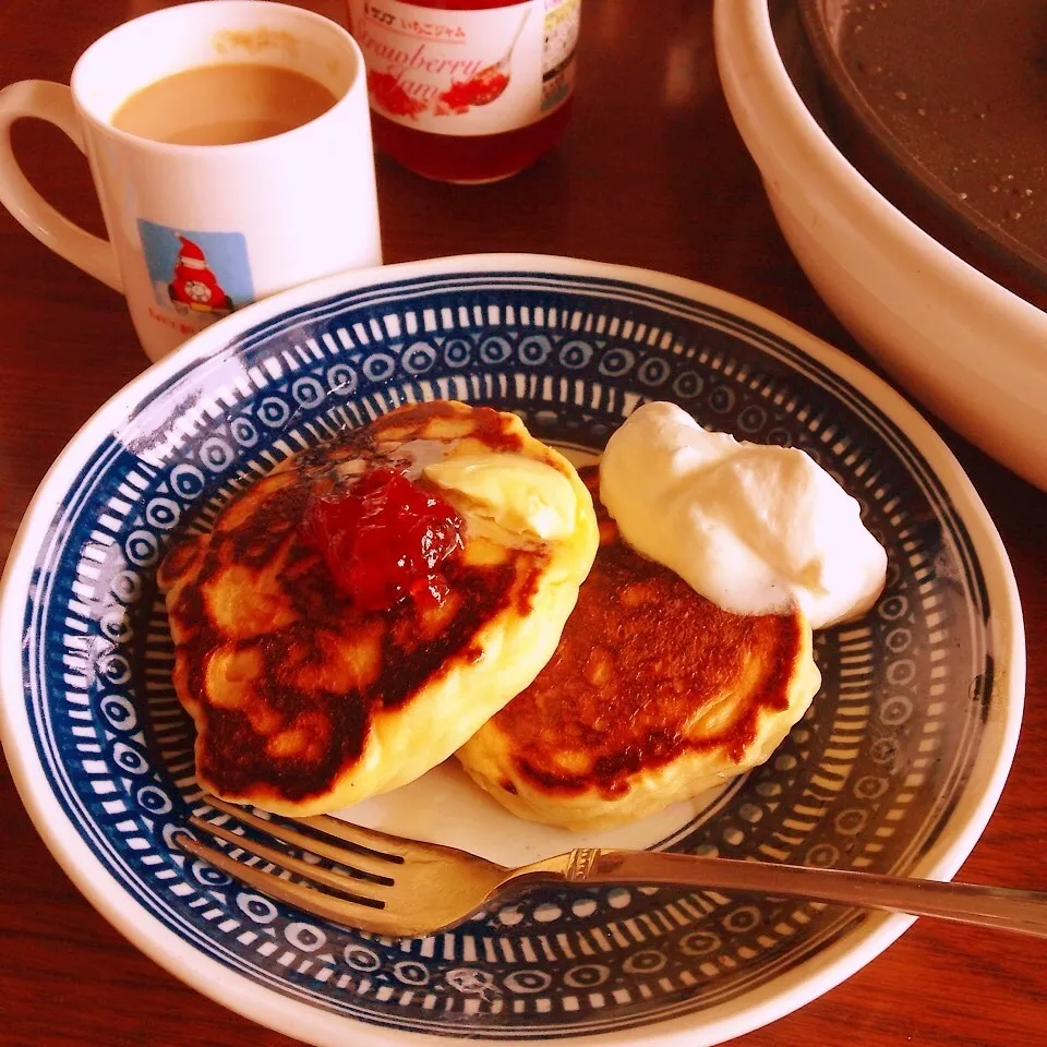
the strawberry jam dollop at (385, 539) range from camera (centimetres): 32
the golden brown pancake at (349, 660) depth value (centimetres): 32
gripper opening for the strawberry jam dollop at (385, 539) (centimetres): 3
spatial distance the strawberry jam dollop at (385, 539) to the whipped cream dollop at (739, 518) (centimetres): 8
viewer distance to the whipped cream dollop at (739, 518) (centimetres): 34
the golden brown pancake at (349, 660) major axis length (centimetres): 10
